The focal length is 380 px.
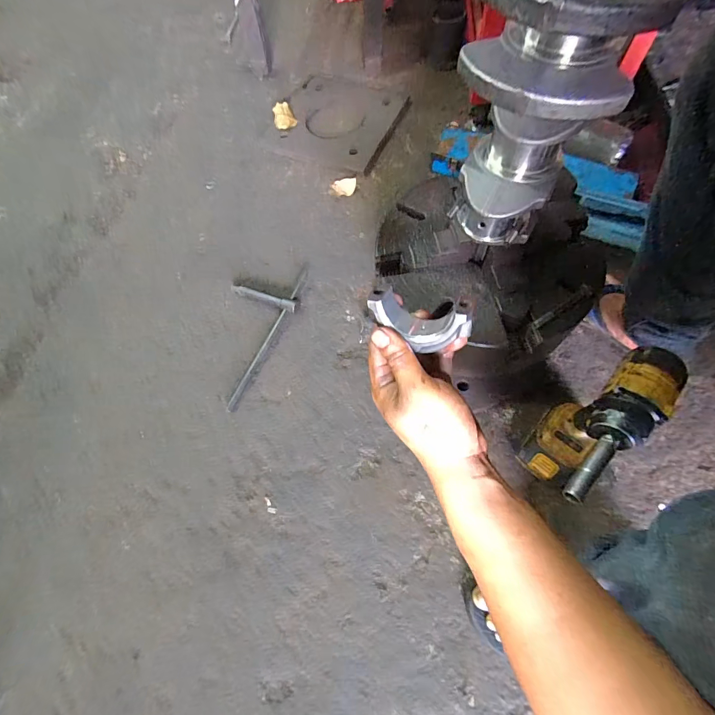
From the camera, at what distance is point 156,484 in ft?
2.09

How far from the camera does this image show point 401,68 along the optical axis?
1124 mm

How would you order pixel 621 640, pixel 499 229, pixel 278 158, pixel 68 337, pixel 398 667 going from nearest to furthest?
pixel 621 640 < pixel 499 229 < pixel 398 667 < pixel 68 337 < pixel 278 158

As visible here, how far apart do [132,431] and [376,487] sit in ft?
1.47

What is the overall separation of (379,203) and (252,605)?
826mm

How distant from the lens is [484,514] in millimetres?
269

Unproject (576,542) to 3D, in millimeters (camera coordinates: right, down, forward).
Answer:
(321, 271, 562)

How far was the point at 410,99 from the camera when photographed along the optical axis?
101.3 centimetres

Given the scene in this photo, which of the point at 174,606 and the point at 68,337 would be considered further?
the point at 68,337

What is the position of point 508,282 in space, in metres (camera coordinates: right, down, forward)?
(0.190, -0.094, 0.490)

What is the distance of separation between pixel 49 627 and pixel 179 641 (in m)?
0.21

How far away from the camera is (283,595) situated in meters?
0.56

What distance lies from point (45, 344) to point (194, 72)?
0.81m

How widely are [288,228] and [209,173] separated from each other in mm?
267

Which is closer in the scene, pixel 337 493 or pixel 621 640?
pixel 621 640

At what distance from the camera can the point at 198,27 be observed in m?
1.31

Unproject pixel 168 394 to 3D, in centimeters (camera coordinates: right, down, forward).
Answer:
(-35.4, 7.0, 70.8)

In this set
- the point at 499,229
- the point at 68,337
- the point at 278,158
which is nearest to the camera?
the point at 499,229

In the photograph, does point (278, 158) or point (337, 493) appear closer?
point (337, 493)

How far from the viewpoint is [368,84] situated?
107.0cm

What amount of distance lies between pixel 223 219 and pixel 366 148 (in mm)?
388

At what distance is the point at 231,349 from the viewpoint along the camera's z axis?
2.437ft

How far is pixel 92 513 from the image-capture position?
0.62 meters
